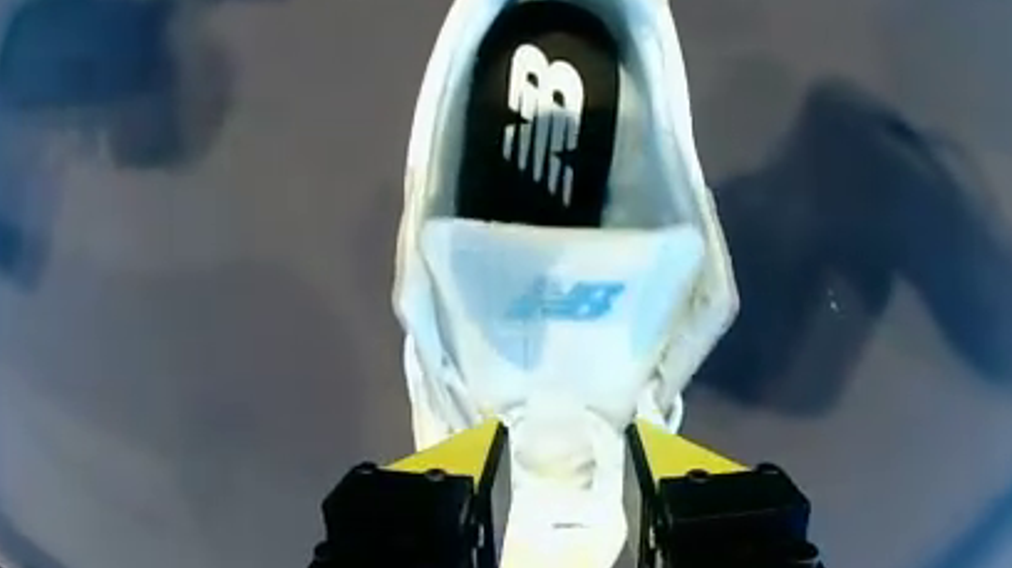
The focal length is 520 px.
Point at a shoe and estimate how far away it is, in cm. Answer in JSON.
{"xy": [564, 266], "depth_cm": 11.9}
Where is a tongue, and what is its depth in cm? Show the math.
Pixel: (551, 313)
Endpoints: (442, 316), (673, 324)
Span in the image = √((673 − 442)² + (324 − 316)²) = 231 px
Real span ≈ 5.8 cm
Depth = focal length × real span ÷ span in the image = 520 × 5.8 ÷ 231 = 13.1 cm
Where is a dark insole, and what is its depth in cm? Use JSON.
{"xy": [546, 73], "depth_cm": 19.3}
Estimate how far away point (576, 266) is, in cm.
11.9
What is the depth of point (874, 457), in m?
0.271
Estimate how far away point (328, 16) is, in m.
0.225
